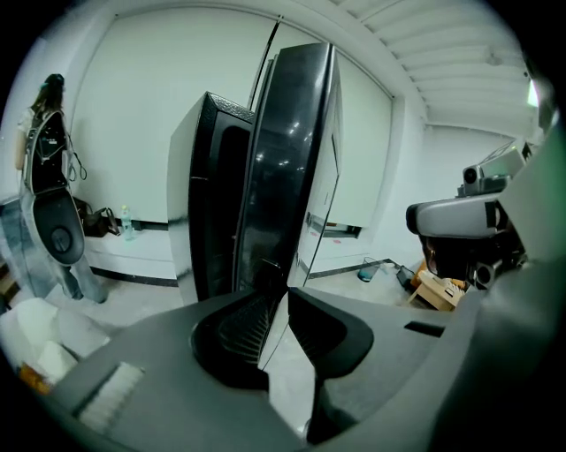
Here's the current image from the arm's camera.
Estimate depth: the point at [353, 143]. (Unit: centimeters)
115.5 centimeters
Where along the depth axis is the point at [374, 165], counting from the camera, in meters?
1.339 meters
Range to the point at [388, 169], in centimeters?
137.4 centimeters
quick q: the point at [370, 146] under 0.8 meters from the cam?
No
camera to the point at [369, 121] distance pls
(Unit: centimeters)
111.8 centimeters
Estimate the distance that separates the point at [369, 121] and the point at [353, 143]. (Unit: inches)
16.2 inches
